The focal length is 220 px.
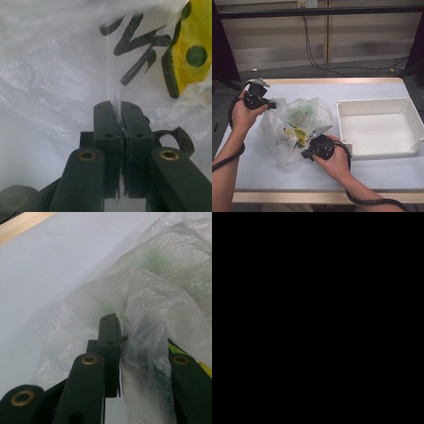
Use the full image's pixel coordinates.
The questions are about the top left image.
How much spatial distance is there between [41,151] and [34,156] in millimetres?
12

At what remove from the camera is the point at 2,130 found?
14.0cm

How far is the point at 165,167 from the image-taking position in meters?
0.065

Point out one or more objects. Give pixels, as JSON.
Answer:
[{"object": "film", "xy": [47, 60]}]

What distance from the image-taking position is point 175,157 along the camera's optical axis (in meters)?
0.070

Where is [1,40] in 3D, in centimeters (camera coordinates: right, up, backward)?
(-8.3, 5.2, -17.3)

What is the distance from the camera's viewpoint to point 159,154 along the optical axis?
71mm

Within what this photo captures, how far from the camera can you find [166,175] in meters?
0.062

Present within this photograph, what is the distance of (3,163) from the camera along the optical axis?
0.129 meters

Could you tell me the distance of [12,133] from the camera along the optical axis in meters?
0.135

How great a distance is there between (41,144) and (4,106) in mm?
45

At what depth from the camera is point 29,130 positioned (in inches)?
5.06

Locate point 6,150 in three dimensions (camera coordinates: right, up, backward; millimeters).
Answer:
(-61, -27, -133)
